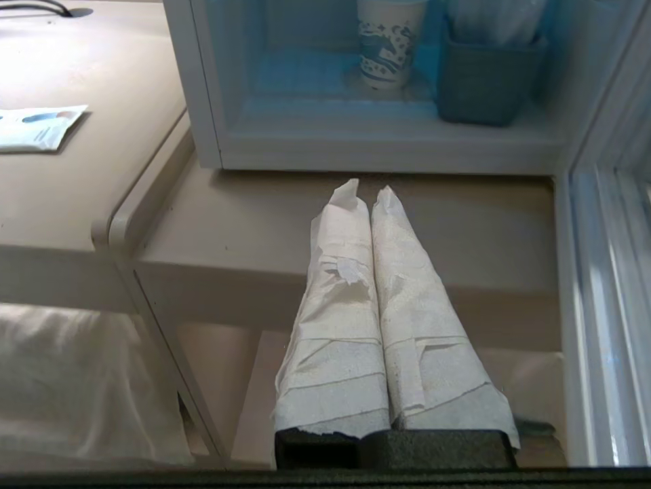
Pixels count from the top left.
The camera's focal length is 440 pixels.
lens-to-surface at x=369, y=125 distance (centimeters) = 43.0
lens-to-surface at x=645, y=396 distance (centimeters) = 21.5
lens-to-surface at x=526, y=231 distance (centimeters) = 40.2
